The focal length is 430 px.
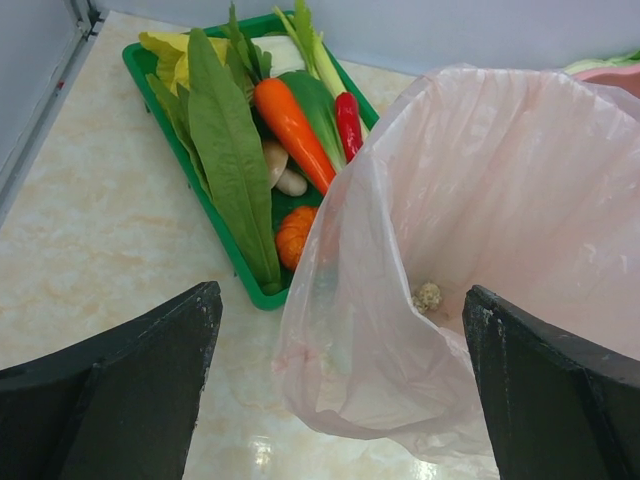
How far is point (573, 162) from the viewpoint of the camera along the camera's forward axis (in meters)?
0.299

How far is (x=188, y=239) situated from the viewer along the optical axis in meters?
0.490

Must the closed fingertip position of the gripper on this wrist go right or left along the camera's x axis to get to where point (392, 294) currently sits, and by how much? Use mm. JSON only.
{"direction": "right", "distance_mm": 28}

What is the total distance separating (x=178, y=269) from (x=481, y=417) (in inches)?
14.53

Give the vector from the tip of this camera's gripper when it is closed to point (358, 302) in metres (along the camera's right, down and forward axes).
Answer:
(0.016, 0.017, 0.104)

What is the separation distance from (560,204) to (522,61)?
44.0 centimetres

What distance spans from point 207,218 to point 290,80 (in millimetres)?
187

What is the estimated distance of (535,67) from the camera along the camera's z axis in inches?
26.12

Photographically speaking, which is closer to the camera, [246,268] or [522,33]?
[246,268]

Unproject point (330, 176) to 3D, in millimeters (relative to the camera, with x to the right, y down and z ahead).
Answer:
(12, -68, 462)

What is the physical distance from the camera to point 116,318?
1.446 ft

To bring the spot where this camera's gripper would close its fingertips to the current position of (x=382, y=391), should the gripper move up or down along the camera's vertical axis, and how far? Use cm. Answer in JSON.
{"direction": "down", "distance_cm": 6.8}

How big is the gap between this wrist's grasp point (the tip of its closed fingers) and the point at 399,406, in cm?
11.2

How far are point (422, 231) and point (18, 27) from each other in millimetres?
545

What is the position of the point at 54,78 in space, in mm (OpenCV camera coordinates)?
(-368, -224, 610)

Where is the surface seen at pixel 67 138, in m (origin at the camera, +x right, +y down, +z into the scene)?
(-0.301, -0.121, 0.524)

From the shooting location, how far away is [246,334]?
45.4 cm

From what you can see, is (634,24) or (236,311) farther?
(634,24)

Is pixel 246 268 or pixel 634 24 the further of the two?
pixel 634 24

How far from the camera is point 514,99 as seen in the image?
286 millimetres

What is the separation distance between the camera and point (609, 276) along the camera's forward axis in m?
0.289

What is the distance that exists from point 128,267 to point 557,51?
666 mm

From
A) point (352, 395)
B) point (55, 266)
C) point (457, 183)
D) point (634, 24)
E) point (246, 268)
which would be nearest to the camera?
point (352, 395)

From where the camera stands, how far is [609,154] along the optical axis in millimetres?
281

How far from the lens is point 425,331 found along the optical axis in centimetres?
18.7

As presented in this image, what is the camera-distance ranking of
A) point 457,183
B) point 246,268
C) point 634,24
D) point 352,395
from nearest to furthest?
point 352,395, point 457,183, point 246,268, point 634,24

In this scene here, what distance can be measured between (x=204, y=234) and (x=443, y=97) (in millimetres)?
324
